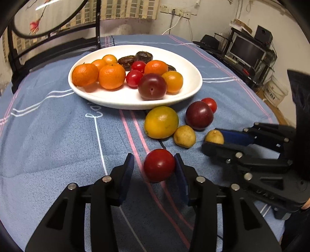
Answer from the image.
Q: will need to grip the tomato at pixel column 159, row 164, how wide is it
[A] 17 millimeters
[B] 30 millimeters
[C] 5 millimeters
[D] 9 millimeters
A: B
